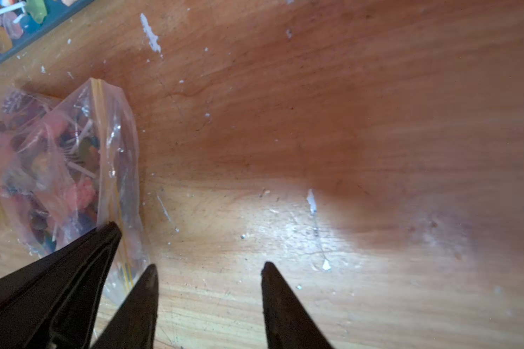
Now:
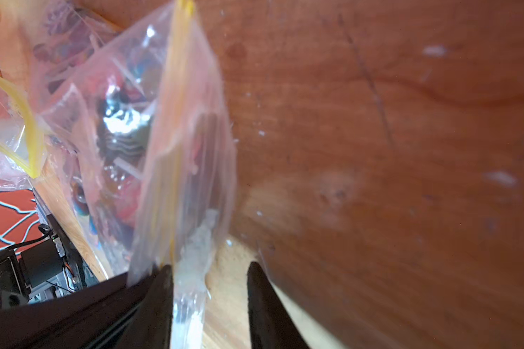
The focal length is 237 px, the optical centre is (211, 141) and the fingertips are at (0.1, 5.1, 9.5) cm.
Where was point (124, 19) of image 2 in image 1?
[63, 94]
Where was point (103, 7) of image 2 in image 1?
[48, 90]
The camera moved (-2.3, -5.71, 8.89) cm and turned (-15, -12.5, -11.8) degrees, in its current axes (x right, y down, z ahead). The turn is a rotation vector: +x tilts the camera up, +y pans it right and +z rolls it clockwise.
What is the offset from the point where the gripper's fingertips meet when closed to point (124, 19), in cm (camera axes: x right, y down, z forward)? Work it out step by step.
Match in image 1: (63, 94)
Lens distortion: small, but non-square pixels can throw off triangulation
Estimated depth ≈ 13.3 cm
Right of the camera ≈ -4.9 cm
Down from the camera ≈ -6.4 cm
From the fingertips = (right, down, depth) − fingertips = (-4.9, -6.4, 13.3) − (0.1, 5.1, 9.5) = (-5.0, -11.5, 3.8) cm
Between the fingers? no
